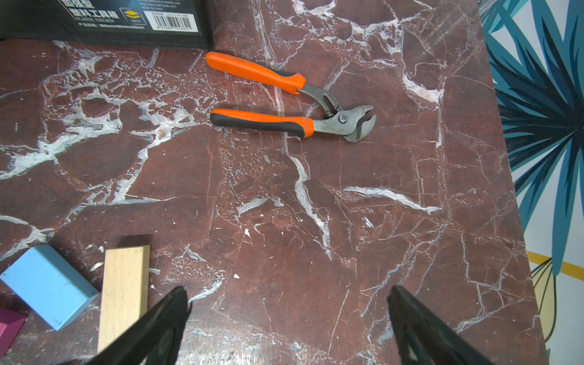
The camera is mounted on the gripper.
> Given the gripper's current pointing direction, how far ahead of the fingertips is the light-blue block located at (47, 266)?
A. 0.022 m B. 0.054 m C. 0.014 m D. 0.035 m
B.
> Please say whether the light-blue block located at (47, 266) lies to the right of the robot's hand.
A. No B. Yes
A.
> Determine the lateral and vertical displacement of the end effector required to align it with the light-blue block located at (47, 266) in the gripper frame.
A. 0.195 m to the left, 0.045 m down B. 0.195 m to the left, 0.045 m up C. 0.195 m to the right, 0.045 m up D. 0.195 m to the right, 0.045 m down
A.
